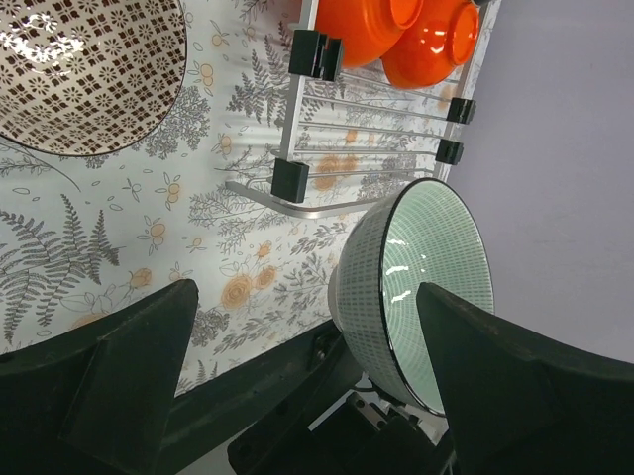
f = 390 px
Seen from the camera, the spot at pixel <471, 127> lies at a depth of 73.4 cm.
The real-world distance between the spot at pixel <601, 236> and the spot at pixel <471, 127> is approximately 29.1 cm.
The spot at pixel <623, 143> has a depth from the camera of 59.7 cm.
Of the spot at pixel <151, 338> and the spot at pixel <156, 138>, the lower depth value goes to the spot at pixel <151, 338>.
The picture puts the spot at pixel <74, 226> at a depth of 26.9 cm.
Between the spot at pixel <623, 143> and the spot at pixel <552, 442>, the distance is 71.8 cm.
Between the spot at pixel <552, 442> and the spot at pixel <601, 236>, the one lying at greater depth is the spot at pixel <601, 236>.
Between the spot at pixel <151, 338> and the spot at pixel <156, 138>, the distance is 22.1 cm.
